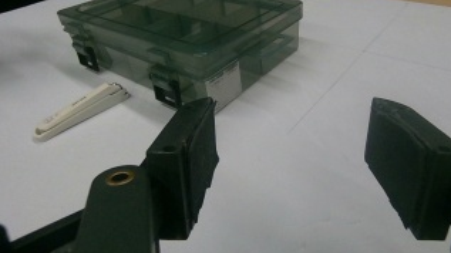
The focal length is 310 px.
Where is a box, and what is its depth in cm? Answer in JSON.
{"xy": [152, 41], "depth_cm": 22.1}
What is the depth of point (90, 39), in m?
0.273
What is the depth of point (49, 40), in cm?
36.4
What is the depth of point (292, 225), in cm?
15.8
